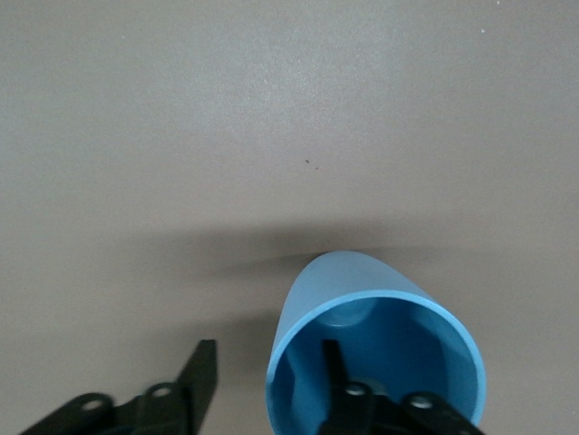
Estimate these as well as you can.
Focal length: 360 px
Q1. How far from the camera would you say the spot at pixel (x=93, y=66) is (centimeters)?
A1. 20.6 cm

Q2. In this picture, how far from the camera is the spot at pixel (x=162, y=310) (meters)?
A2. 0.229 m

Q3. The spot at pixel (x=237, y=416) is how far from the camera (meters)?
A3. 0.241 m

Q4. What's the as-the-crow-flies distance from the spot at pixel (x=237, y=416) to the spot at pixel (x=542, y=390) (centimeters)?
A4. 20.5 cm

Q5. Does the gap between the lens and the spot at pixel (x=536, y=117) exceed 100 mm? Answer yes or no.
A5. yes

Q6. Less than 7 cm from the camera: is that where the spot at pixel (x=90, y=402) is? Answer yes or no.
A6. no

